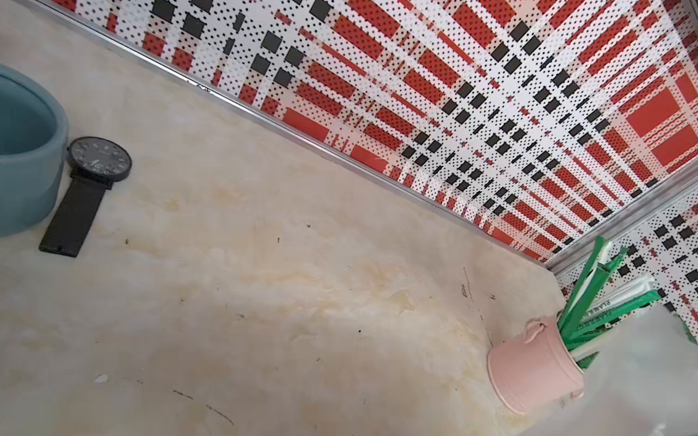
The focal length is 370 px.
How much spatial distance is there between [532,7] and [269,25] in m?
0.335

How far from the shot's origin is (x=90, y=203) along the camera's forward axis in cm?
32.3

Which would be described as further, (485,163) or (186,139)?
(485,163)

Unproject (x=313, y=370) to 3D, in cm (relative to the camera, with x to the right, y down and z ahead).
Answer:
(-3.0, 13.1, 33.3)

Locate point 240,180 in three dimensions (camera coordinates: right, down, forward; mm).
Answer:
(-112, -36, 428)

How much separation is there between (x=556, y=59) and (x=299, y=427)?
559 millimetres

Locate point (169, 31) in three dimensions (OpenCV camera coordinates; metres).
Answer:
(-0.204, -0.202, 0.498)

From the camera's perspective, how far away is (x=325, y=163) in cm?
53.6

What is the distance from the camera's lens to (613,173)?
2.192 ft

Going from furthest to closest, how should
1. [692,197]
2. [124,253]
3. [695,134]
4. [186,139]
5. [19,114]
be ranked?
[692,197] → [695,134] → [186,139] → [124,253] → [19,114]

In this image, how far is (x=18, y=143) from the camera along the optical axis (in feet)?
0.947

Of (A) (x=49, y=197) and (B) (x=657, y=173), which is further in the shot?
(B) (x=657, y=173)

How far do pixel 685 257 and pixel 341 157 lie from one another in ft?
2.272

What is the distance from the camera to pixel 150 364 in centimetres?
27.3

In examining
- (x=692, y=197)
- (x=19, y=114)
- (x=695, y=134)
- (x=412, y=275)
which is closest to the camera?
(x=19, y=114)

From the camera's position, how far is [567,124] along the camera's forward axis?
59.6cm

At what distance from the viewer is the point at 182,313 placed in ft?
1.007

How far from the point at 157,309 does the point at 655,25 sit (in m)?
0.683

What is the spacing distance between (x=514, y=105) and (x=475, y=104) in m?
0.065

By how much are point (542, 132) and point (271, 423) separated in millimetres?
587

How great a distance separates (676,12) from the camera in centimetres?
46.5

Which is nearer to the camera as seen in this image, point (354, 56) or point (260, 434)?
point (260, 434)

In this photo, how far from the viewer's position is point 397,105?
1.888ft
